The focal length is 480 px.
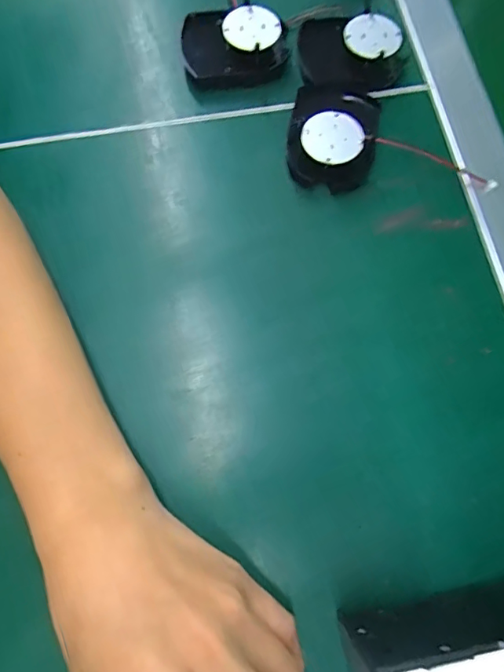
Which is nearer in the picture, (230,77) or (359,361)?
(359,361)

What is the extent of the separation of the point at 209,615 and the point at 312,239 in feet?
0.713

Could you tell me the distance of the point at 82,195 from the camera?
12.73 inches

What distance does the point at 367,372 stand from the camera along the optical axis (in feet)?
0.921

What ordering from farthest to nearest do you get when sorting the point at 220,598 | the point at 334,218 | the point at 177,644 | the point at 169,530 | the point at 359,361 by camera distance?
1. the point at 334,218
2. the point at 359,361
3. the point at 169,530
4. the point at 220,598
5. the point at 177,644

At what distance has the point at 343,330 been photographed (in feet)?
0.946

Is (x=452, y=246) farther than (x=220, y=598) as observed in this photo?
Yes

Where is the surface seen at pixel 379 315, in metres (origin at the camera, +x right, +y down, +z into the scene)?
(0.078, -0.012, 0.291)

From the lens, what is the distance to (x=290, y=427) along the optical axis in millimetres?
278

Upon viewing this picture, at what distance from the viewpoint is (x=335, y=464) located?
27.1 cm

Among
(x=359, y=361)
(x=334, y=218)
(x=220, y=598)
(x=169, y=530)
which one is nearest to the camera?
(x=220, y=598)

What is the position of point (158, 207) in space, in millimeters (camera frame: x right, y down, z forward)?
(-62, -85, 316)

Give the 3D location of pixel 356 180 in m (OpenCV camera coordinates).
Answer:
(0.069, -0.102, 0.316)

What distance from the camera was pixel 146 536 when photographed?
0.712 ft

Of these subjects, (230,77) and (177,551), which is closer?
(177,551)

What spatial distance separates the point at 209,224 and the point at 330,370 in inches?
4.82

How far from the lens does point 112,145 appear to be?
33.2cm

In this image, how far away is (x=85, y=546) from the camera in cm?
20.6

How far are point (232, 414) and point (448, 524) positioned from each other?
5.18 inches

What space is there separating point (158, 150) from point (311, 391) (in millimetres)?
194

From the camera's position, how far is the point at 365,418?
275 millimetres

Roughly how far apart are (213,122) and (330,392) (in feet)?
0.670

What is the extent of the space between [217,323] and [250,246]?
0.056 metres
